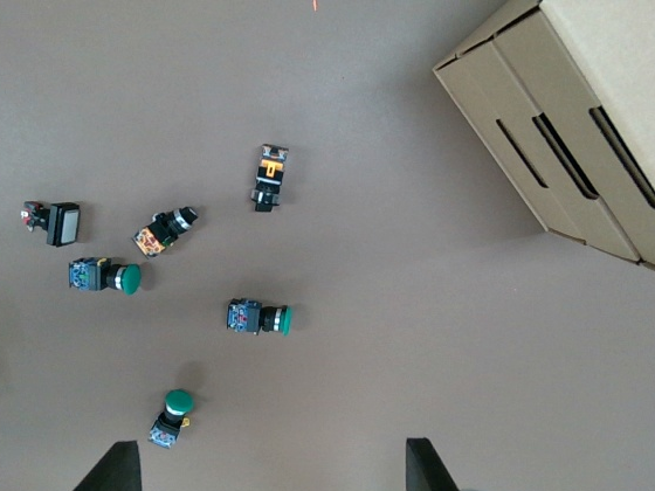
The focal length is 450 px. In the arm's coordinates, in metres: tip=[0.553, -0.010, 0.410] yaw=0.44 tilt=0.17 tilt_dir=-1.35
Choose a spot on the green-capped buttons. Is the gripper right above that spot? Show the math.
Green-capped buttons: at (246, 316)
Spot straight below the gripper: (303, 236)
Gap right in the picture ≈ -0.072 m
Gap up in the picture ≈ -0.093 m
Picture right, in the arm's axes = (cos(yaw), sin(yaw)) = (cos(0.44), sin(0.44)) = (0.905, 0.426)
Picture up, in the arm's axes = (-sin(yaw), cos(yaw)) = (-0.426, 0.905)
Move = gap right * picture right + gap up * picture up = -0.072 * (0.905, 0.426) + (-0.093) * (-0.426, 0.905) = (-0.026, -0.115) m
New position = tip + move = (0.553, -0.010) + (-0.026, -0.115) = (0.527, -0.125) m
Distance to move = sqrt((-0.026)^2 + (-0.115)^2) = 0.118 m
Lined up (within 0.02 m)? 0.118 >= 0.02, so no
